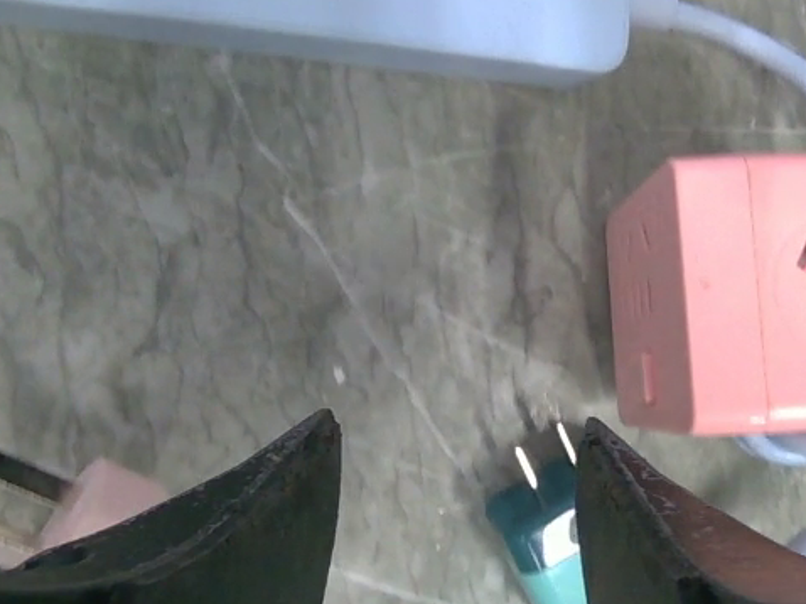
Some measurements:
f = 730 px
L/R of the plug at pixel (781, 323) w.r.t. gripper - Right
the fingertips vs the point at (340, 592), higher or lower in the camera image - Higher
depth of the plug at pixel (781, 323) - 15 cm
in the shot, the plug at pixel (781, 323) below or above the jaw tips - Above
